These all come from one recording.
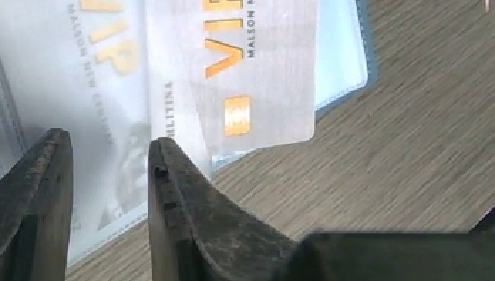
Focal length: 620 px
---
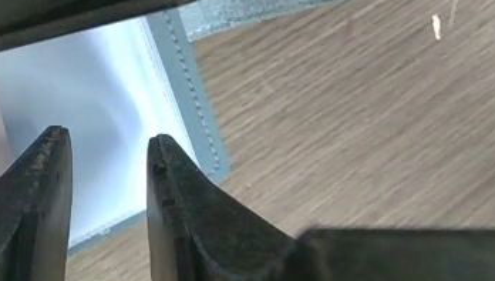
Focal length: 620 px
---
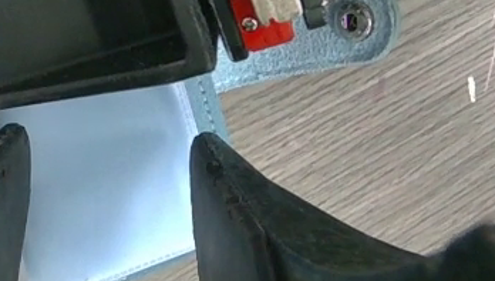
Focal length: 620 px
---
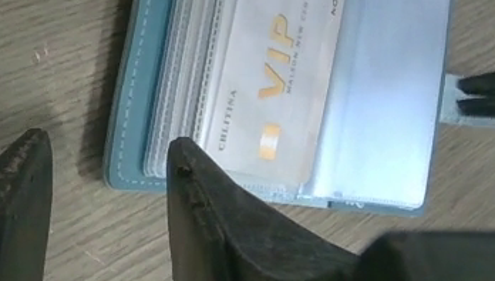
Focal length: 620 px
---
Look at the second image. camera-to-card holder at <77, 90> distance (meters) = 0.15
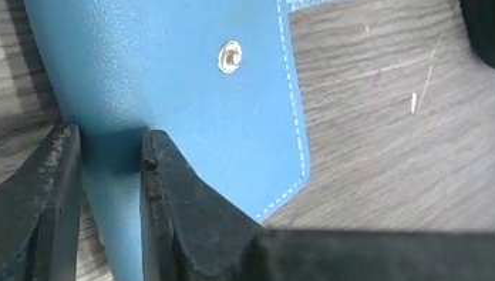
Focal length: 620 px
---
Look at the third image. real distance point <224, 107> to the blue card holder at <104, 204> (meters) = 0.05
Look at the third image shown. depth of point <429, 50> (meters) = 0.21
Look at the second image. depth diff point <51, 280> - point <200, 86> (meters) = -0.06
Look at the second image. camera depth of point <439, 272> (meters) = 0.04
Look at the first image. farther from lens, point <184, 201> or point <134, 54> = point <134, 54>
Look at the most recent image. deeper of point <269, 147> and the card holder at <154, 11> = point <269, 147>
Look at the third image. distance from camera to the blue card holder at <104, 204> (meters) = 0.17
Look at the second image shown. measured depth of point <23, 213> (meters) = 0.09
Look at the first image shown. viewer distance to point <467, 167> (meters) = 0.30
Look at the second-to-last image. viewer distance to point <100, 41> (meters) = 0.17
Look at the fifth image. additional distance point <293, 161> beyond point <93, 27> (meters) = 0.06
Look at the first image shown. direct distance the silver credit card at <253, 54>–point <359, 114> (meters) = 0.08
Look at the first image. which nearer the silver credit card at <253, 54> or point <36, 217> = point <36, 217>
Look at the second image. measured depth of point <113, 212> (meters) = 0.17
